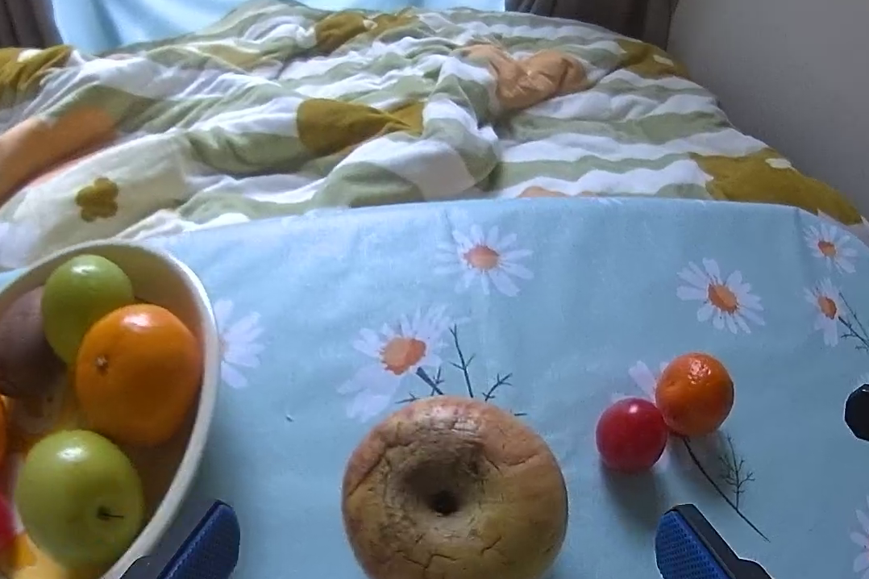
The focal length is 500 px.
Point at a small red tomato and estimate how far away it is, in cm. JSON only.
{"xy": [629, 427], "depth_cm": 18.5}
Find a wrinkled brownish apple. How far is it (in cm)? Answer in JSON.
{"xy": [455, 508], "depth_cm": 13.9}
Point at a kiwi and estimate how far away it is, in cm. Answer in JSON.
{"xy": [25, 366], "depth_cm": 17.5}
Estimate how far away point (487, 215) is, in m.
0.287
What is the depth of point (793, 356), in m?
0.244
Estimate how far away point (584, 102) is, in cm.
73.3
